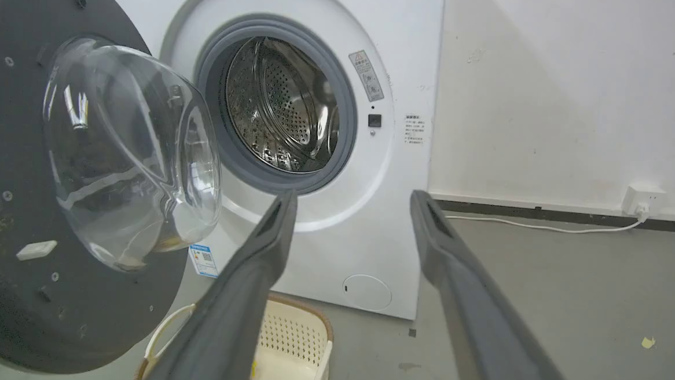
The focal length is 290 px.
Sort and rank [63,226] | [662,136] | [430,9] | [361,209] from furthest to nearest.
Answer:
1. [662,136]
2. [361,209]
3. [430,9]
4. [63,226]

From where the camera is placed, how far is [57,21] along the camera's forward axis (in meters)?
0.273

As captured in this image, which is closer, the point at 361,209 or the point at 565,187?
the point at 361,209

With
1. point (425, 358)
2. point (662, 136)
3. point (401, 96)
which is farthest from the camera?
point (662, 136)

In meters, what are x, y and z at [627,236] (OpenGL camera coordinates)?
(0.928, -0.149, -0.851)

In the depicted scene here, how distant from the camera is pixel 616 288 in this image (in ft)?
2.261

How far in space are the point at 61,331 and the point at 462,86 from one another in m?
0.991

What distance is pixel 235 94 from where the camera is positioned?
65.7 centimetres

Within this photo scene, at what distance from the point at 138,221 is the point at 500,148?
0.974 m

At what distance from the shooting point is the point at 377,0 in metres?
0.375

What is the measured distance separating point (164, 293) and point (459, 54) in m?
0.924

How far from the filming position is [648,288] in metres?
0.676

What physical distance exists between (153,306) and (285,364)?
324 millimetres

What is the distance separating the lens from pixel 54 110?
0.264 m

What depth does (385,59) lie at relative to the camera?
1.335 feet

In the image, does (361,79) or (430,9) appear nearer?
(430,9)

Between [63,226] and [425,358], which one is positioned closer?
[63,226]

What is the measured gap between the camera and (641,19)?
64.0cm

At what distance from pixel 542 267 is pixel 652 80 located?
590 mm

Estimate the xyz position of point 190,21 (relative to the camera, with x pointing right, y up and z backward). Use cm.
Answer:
(-25.9, 29.6, -49.2)

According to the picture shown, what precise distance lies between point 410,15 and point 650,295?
89.6 centimetres

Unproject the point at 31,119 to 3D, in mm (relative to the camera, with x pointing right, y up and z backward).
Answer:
(-271, 62, -245)

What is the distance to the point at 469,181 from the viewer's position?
39.09 inches
